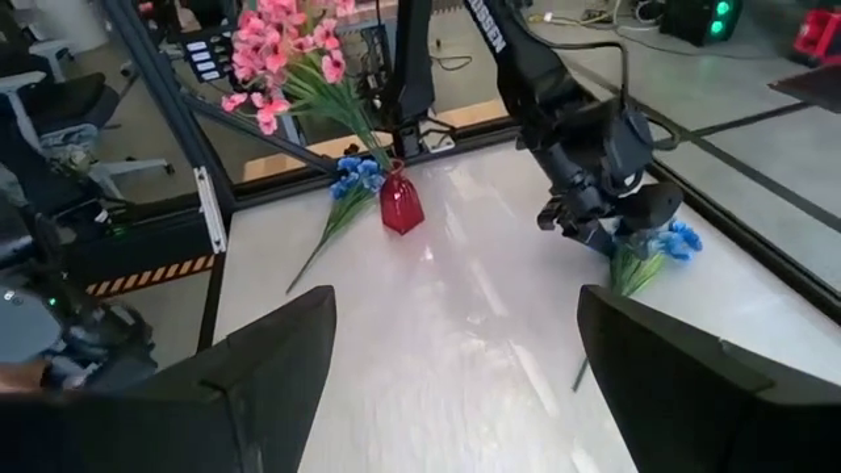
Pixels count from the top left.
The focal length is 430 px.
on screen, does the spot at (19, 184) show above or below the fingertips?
above

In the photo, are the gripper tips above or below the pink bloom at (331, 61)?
below

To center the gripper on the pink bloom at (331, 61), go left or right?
left

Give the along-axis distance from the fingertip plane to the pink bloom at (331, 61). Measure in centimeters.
41.0 centimeters

